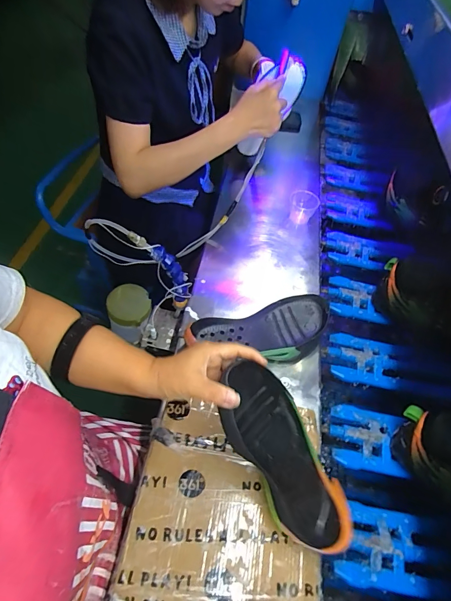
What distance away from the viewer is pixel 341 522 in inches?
16.62

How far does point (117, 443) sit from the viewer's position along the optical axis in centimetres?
53.4

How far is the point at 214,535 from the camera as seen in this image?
0.43 meters

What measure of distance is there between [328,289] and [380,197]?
1.267ft

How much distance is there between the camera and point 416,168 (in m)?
0.79

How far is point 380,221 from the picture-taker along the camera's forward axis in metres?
0.89

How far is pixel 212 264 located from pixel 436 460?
0.62 m

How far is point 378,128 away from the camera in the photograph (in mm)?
1136

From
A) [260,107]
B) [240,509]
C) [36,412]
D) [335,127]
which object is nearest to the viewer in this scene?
[36,412]

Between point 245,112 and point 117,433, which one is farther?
point 245,112

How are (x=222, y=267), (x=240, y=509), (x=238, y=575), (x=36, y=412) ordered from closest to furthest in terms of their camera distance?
(x=36, y=412), (x=238, y=575), (x=240, y=509), (x=222, y=267)

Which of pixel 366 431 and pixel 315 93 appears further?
pixel 315 93

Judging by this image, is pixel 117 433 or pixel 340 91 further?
pixel 340 91

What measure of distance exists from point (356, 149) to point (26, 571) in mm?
1181

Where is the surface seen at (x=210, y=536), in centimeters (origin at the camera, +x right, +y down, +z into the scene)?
(-1.8, 28.7, 42.9)

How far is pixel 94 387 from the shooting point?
1.347ft

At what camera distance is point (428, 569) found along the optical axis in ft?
1.53

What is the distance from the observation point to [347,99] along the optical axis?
121.4cm

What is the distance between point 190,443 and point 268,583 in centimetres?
18.1

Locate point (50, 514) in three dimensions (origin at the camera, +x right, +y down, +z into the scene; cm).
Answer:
(-11.7, 14.3, 23.7)

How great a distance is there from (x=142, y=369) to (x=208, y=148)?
0.45 meters

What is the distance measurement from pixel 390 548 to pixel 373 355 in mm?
293

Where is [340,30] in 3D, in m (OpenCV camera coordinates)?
(0.335, -0.790, 1.037)
